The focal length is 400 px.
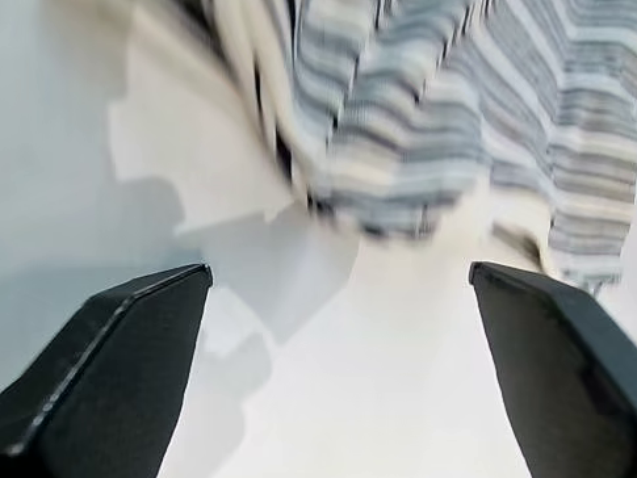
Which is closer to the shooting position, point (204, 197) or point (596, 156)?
point (204, 197)

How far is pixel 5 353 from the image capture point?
0.083 metres

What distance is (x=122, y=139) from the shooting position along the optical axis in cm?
9.5

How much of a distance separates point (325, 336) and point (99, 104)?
89 mm

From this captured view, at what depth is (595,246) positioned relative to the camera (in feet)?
0.823

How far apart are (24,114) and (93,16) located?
0.084 feet

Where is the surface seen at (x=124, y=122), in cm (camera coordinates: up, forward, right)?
(2.6, 9.5, -4.4)

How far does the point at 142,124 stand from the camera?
9.7cm

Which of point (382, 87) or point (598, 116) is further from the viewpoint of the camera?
point (598, 116)

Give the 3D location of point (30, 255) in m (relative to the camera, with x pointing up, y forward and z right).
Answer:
(-0.003, 0.086, -0.059)

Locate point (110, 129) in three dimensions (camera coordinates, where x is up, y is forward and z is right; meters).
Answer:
(0.024, 0.094, -0.046)

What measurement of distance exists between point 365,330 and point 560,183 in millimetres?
171

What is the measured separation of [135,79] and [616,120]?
11.16 inches

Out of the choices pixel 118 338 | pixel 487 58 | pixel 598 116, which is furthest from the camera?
pixel 598 116

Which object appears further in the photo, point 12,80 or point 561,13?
point 561,13

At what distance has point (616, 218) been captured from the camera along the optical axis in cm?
25.2

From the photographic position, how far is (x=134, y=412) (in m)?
0.070

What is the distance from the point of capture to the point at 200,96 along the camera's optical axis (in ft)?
0.339

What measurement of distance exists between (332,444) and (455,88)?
0.131 meters

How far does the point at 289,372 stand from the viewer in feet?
0.404

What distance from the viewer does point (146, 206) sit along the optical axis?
0.325 ft

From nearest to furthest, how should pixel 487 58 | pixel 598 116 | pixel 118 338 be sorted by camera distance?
pixel 118 338 → pixel 487 58 → pixel 598 116

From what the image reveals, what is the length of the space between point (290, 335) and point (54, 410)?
7.4 centimetres
